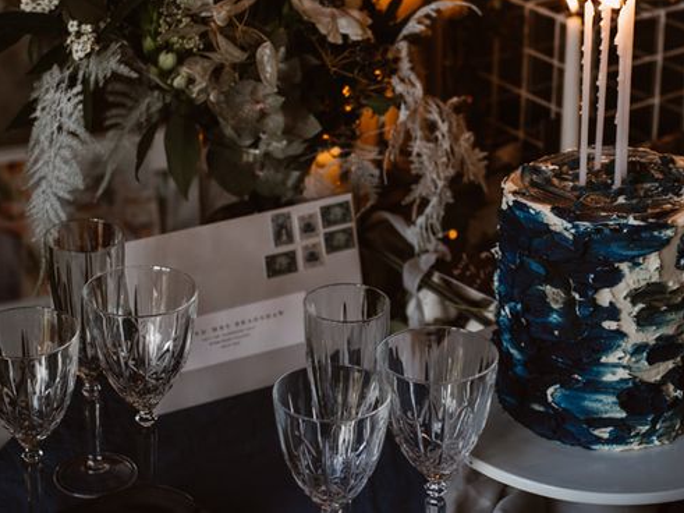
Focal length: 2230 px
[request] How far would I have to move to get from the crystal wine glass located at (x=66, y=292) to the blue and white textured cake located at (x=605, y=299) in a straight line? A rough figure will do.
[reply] I get 0.4 meters.
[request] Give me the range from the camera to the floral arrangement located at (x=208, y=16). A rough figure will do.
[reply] It's 1.6 meters away.
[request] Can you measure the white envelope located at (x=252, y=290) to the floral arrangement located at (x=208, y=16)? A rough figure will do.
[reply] Estimated: 0.2 meters.
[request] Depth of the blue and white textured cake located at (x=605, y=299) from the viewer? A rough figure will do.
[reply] 1.4 meters from the camera.
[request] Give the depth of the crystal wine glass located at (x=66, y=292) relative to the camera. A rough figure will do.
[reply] 1.6 meters or so.
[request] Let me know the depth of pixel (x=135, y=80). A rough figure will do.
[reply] That's 1.6 meters.
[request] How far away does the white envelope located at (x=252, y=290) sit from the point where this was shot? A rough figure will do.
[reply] Close to 1.6 meters.
